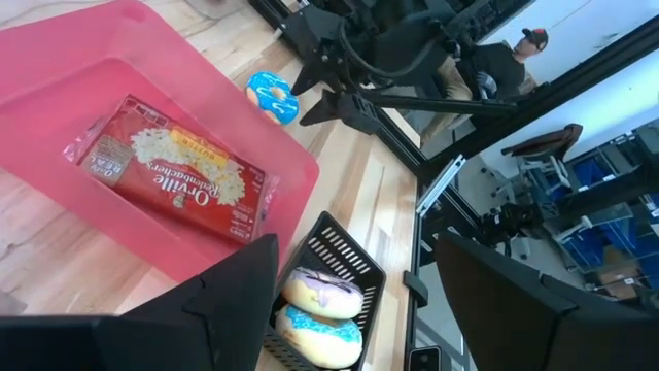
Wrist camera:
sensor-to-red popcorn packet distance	30.8 cm.
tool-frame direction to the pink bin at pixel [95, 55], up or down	Up.
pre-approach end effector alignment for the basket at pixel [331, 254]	Left: 1.2 cm; down: 15.2 cm.
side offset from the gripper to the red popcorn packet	Left: 16.7 cm.
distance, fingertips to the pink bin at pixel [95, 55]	35.4 cm.
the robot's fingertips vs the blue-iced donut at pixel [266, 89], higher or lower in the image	Lower.
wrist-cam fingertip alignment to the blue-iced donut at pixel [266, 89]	Left: 10.3 cm; up: 2.7 cm.
